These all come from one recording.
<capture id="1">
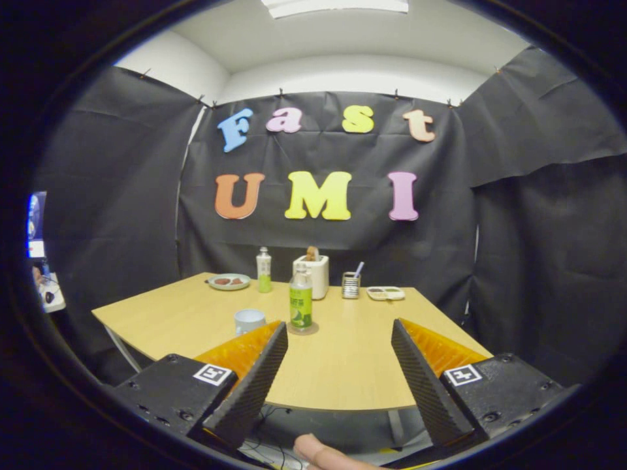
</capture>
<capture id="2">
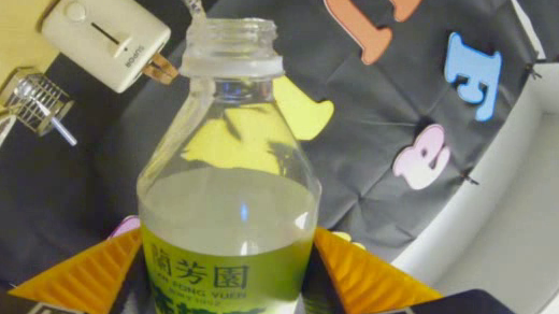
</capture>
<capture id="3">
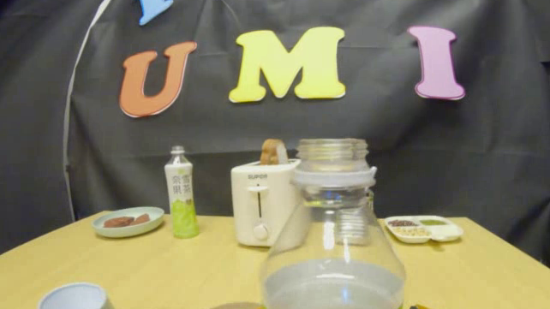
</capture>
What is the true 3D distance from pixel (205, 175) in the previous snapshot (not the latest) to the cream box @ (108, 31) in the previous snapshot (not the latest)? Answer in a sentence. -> They're about 41.1 centimeters apart.
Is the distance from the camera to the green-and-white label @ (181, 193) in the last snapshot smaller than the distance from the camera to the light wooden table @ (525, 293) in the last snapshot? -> no
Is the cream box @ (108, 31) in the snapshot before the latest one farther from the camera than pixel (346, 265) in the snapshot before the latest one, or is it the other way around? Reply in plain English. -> The cream box @ (108, 31) in the snapshot before the latest one, by depth.
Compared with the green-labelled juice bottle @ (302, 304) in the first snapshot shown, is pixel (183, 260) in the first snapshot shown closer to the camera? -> no
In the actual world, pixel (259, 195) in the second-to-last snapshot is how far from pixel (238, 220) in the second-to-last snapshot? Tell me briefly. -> ~1.1 centimeters
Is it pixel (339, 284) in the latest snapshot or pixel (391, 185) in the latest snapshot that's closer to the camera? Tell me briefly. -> Should be pixel (339, 284) in the latest snapshot.
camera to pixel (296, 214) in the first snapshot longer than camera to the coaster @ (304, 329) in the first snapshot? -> yes
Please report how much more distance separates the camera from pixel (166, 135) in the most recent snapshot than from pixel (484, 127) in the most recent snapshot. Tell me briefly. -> Around 19.2 centimeters deeper.
